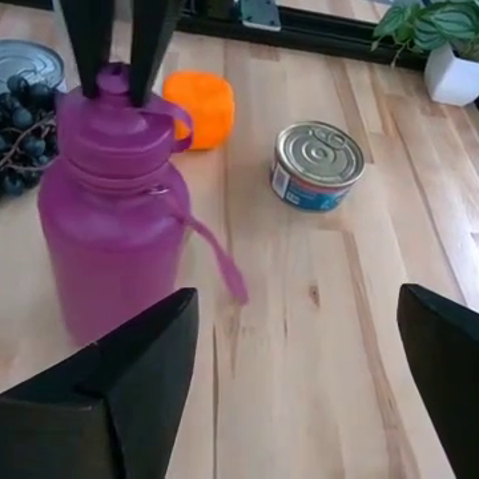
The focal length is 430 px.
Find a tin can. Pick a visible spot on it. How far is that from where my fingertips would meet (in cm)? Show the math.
Where the fingertips would meet: pixel (309, 309), depth ~ 10.9 cm
Tin can: pixel (317, 168), depth ~ 39.2 cm
Forward = object depth - fingertip depth = 39.2 - 10.9 = 28.3 cm
Right of the fingertips ~ 3.5 cm
Down from the fingertips ~ -7.9 cm
Total distance = sqrt(forward**2 + right**2 + down**2) = sqrt(28.3**2 + 3.5**2 + (-7.9)**2) = 29.6 cm
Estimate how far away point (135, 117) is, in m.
0.169
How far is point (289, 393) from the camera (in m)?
0.309
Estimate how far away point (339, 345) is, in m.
0.339
